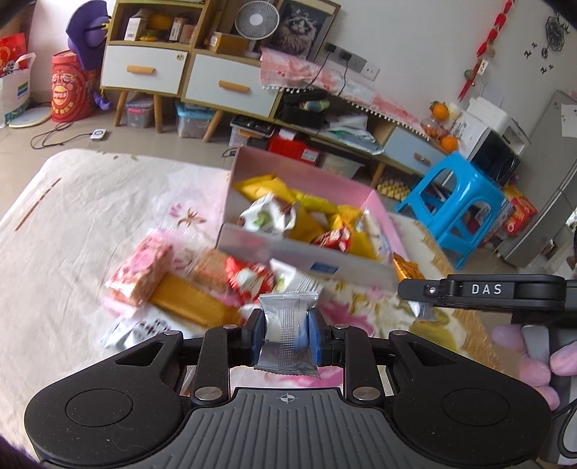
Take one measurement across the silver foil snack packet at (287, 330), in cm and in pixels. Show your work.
Actual span ~ 4.4 cm
Edges: (285, 374), (290, 292)
Span in pixels = sqrt((290 - 285)**2 + (374 - 292)**2) = 82 px
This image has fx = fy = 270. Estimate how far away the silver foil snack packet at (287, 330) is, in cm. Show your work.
Depth = focal length * actual span / span in pixels = 270 * 4.4 / 82 = 14.5 cm
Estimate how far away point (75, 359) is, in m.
0.160
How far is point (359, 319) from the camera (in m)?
0.302
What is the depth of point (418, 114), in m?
1.285
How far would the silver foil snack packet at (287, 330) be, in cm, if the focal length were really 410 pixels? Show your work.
Depth = focal length * actual span / span in pixels = 410 * 4.4 / 82 = 22.0 cm
